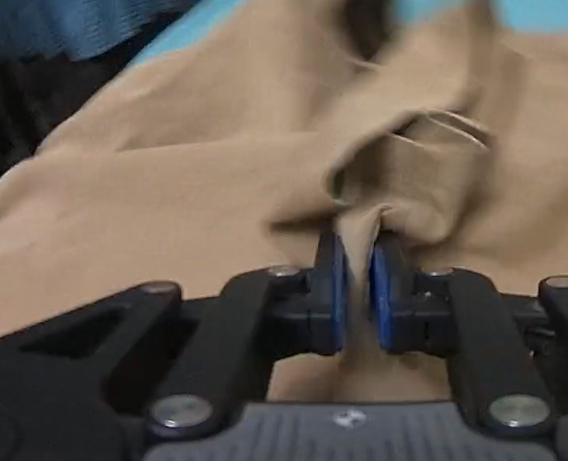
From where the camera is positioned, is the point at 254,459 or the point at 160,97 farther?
the point at 160,97

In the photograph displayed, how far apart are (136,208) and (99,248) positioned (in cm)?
2.0

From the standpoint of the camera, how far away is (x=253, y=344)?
0.083 meters

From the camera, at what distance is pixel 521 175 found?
0.164 m

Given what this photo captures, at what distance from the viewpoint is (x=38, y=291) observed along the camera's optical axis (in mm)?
187

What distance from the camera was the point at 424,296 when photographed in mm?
104

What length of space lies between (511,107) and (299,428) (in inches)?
6.18

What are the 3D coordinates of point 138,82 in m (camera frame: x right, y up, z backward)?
(-0.073, 0.070, -0.272)

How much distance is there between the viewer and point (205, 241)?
0.182 metres

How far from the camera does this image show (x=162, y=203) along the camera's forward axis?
0.198 m

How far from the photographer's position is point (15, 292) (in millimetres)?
189

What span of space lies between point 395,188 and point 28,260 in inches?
5.19

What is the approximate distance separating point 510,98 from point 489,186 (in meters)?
0.041

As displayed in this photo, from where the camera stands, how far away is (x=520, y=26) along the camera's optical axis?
28.3 cm

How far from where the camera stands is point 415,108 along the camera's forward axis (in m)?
0.172

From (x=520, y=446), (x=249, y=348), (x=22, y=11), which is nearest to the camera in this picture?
(x=520, y=446)

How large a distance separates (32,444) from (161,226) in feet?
0.456

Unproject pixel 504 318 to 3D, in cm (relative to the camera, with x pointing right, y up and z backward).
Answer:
(3.3, -1.4, -8.3)

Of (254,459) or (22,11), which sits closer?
(254,459)

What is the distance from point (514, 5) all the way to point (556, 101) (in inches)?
6.00

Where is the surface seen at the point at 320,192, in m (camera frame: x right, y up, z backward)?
(0.011, 0.011, -0.168)

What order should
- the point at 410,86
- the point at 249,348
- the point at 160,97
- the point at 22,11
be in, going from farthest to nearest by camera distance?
the point at 22,11 → the point at 160,97 → the point at 410,86 → the point at 249,348

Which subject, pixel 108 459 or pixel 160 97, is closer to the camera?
pixel 108 459
